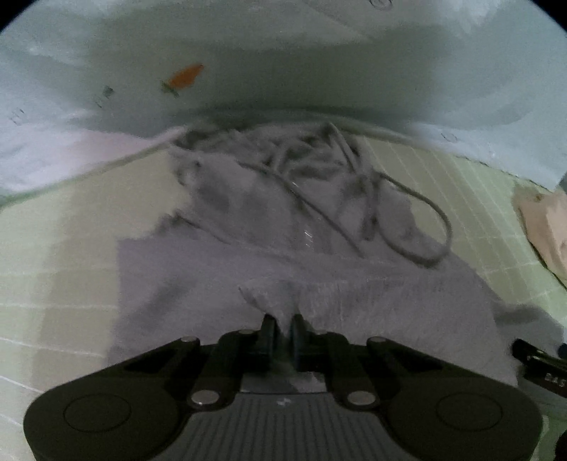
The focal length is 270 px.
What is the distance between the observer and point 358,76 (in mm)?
283

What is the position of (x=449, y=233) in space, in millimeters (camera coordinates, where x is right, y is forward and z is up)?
(186, 259, 23)

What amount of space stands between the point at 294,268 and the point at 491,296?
0.208m

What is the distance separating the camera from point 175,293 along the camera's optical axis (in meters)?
0.188

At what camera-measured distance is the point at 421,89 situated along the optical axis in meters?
0.297

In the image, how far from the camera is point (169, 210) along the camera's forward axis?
26.0 centimetres

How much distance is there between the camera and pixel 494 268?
9.18 inches

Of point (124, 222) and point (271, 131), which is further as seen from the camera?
point (271, 131)

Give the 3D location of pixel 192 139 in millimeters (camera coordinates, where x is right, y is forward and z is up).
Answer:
(-127, 318, 154)

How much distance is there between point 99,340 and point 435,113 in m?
0.531

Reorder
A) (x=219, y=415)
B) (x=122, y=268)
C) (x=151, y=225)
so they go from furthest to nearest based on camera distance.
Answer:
(x=151, y=225) > (x=122, y=268) > (x=219, y=415)

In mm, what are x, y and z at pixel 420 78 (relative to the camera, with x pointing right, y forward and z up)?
(192, 279, 249)

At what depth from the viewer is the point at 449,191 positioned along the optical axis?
0.302 metres

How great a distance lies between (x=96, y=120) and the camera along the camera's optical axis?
282mm

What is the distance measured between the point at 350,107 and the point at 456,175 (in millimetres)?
188

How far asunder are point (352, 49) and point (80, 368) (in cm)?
44.0

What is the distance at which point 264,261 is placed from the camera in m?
0.209

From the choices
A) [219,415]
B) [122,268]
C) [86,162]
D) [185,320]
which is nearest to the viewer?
[219,415]

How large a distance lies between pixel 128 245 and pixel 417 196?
0.322 meters

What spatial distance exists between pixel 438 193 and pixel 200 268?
29.7cm

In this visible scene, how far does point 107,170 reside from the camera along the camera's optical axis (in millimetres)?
307

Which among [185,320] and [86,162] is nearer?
[185,320]

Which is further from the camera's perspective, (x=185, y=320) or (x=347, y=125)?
(x=347, y=125)
